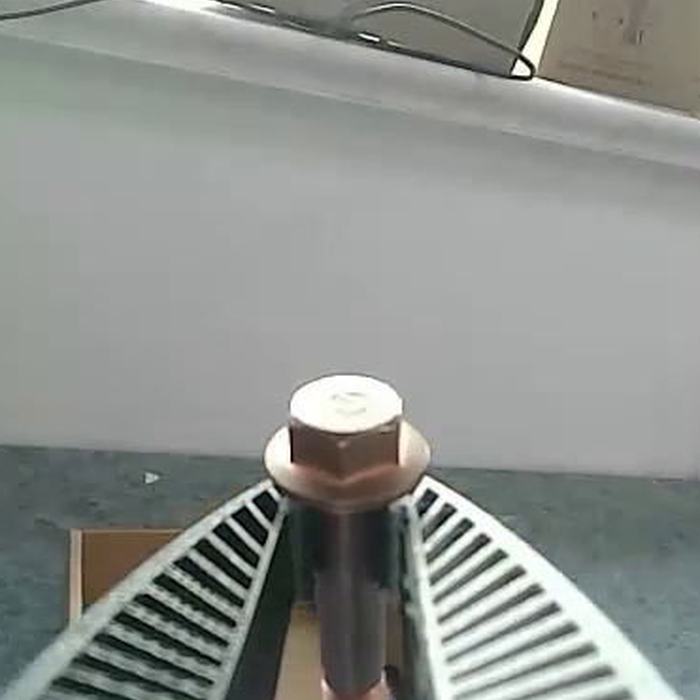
Prompt: Find the distance between the box at column 687, row 8 and the bolt at column 344, row 417.
A: 562mm
B: 350mm
Response: A

Prompt: will need to grip the bolt at column 344, row 417, how wide is it
(Unit: mm)
Response: 16mm.

Prompt: Find the depth of the box at column 687, row 8.
A: 573mm
B: 1095mm
C: 2091mm
D: 300mm
Response: A

